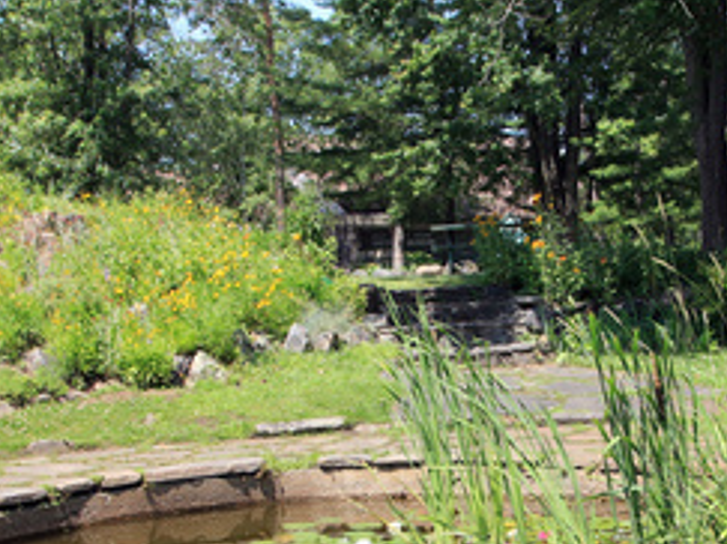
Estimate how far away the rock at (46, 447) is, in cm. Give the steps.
Edges: (25, 447), (73, 447)
Actual size: about 30.0 cm
Size in pixels = 73 - 25 = 48 px
Focal length: about 1000 px
Depth = focal length * actual size / size in pixels = 1000 * 30.0 / 48 = 625.0 cm
